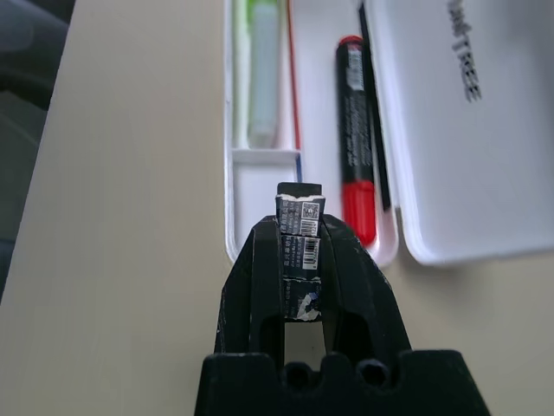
distance the point at (427, 269) and the point at (217, 178)
Answer in cm. No need to be exact. Leave out the unit.
Answer: 12
Which is at less depth: the point at (448, 133) or the point at (427, 269)?
Answer: point at (448, 133)
Which object has the greater depth, the point at (100, 59) or the point at (494, 225)?
Answer: point at (100, 59)
What depth does the camera see the point at (201, 229) at in cm? No need to be exact. Leave out the unit.
Answer: 17
what depth is the point at (217, 178) at
Answer in cm. No need to be exact. Leave out the unit.
Answer: 18
